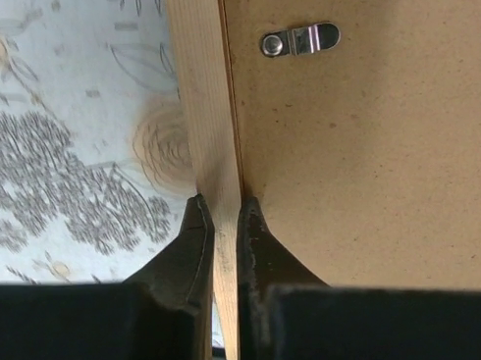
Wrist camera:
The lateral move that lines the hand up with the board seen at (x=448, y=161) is seven centimetres to the right.
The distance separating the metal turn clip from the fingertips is six centimetres.
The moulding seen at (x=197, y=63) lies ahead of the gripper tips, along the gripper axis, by two centimetres.
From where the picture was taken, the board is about fourteen centimetres away.
